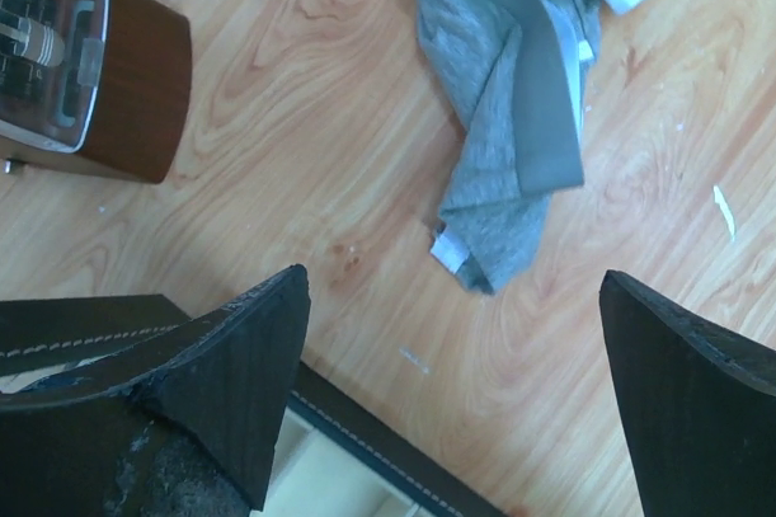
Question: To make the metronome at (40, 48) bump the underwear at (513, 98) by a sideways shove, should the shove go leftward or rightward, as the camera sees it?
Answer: Rightward

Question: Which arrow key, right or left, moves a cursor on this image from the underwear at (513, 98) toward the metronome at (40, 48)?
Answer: Left

